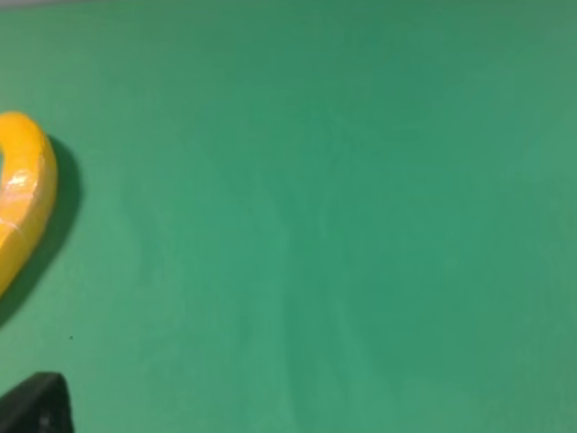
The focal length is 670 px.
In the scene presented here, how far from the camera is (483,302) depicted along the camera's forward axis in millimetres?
429

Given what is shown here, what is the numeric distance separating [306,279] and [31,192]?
19.7cm

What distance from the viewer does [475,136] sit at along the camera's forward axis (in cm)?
53.0

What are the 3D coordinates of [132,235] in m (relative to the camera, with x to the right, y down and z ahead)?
(-0.110, 0.013, 0.476)

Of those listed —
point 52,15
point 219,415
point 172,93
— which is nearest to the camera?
point 219,415

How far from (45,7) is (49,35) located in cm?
4.8

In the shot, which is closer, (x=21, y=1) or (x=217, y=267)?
(x=217, y=267)

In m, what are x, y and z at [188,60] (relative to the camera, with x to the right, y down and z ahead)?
(-0.089, -0.140, 0.608)

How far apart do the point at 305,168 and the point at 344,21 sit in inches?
7.84

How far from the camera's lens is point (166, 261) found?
460 millimetres

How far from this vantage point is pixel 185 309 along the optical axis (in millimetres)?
434

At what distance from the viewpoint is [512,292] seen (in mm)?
433

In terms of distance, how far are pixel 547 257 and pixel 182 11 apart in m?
0.41

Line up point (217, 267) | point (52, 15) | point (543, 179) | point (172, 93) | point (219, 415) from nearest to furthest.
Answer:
1. point (219, 415)
2. point (217, 267)
3. point (543, 179)
4. point (172, 93)
5. point (52, 15)

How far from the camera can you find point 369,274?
44.6 centimetres

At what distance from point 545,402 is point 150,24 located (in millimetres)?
478

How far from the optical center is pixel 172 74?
595mm

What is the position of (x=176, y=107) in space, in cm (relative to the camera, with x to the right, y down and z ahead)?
(-9.3, -9.1, 56.6)

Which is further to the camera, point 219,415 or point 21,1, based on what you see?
point 21,1

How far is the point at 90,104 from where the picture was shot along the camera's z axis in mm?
570

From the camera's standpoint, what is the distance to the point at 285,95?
57.4 cm

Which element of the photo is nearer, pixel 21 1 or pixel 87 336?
pixel 87 336

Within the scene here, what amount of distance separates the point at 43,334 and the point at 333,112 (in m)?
0.28
